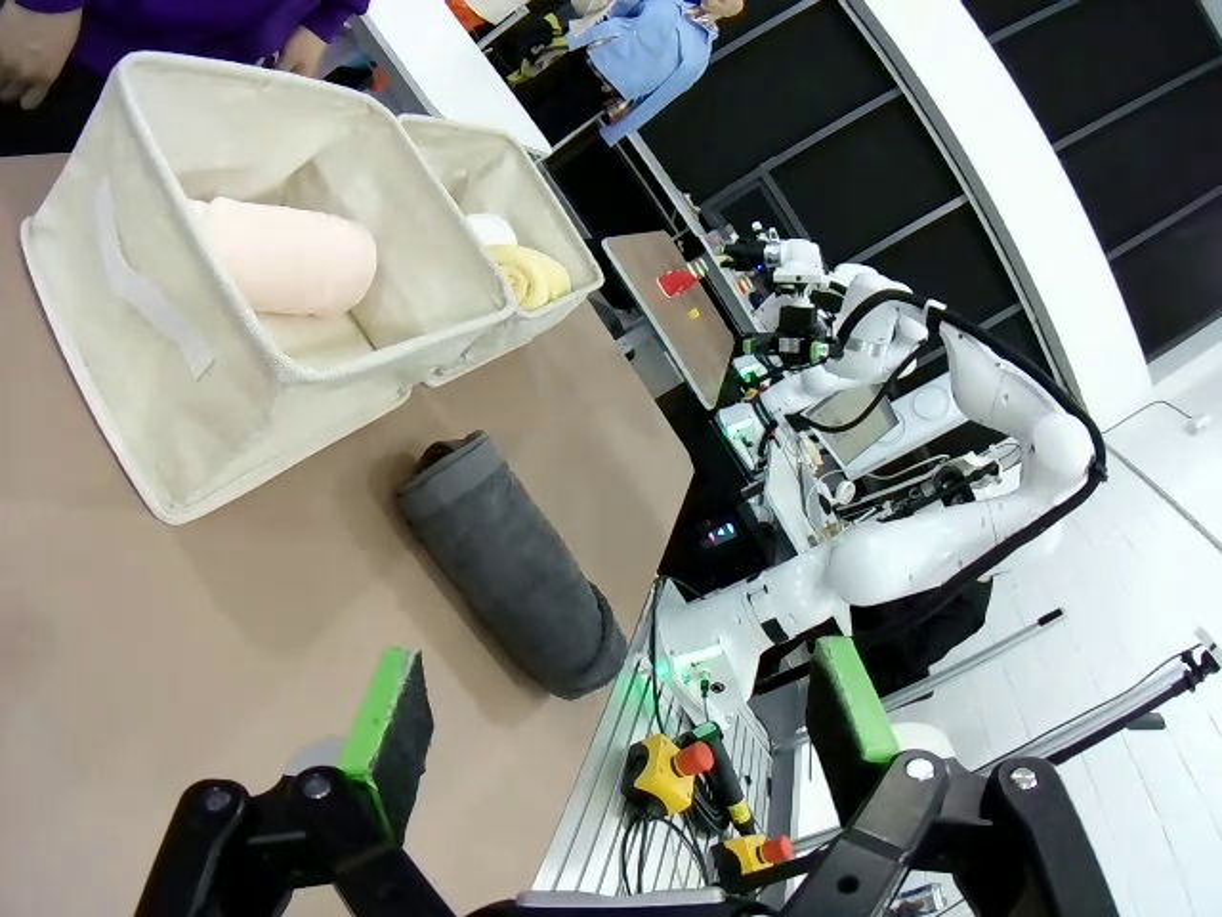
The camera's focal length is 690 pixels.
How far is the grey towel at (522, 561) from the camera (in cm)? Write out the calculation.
Real span ≈ 8.6 cm
Edge pixels: (467, 602), (559, 535)
Span in the image = √((559 - 467)² + (602 - 535)²) = 114 px
Distance from the camera = focal length · real span / span in the image = 690 · 8.6 / 114 = 52.1 cm
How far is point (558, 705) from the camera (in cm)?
53.8
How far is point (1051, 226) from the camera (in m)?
3.63
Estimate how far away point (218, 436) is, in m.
0.30
